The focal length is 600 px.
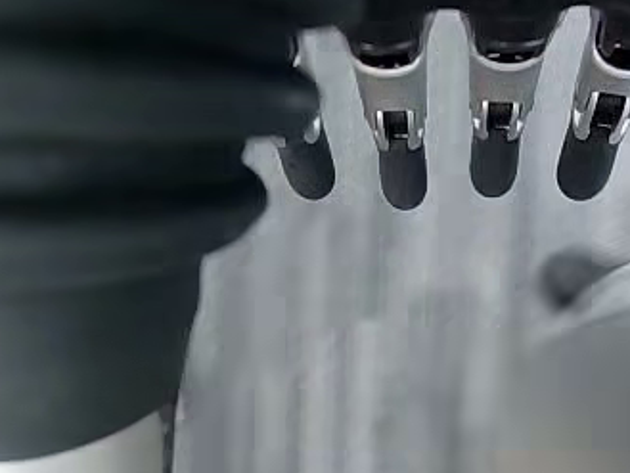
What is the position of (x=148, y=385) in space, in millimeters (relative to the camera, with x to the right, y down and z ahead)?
(-19, 17, 71)

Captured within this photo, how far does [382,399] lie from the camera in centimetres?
61.3

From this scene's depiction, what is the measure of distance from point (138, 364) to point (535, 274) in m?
0.576

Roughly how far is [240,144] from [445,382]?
22.52 inches

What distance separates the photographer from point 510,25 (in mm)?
121

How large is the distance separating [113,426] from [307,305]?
0.575m

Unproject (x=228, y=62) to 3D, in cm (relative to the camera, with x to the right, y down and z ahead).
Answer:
(-0.8, -1.6, 6.1)

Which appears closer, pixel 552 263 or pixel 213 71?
pixel 213 71

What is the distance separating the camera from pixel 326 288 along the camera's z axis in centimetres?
63.8

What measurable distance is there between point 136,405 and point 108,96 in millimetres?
35

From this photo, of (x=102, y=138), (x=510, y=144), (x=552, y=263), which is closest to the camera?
(x=102, y=138)

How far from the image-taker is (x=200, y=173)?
0.064 metres

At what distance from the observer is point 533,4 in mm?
87

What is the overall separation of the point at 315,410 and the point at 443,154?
0.300 metres

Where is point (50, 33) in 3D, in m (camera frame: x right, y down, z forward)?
(-0.020, -0.015, 0.051)

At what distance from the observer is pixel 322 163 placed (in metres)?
0.176

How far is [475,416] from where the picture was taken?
1.929ft

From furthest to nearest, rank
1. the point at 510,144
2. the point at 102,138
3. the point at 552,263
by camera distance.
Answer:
the point at 552,263, the point at 510,144, the point at 102,138

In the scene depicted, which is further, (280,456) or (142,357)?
(280,456)

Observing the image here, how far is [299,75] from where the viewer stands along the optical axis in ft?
0.235

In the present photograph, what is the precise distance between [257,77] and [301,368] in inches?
23.37

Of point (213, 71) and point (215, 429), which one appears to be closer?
point (213, 71)

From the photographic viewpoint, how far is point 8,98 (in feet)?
0.171
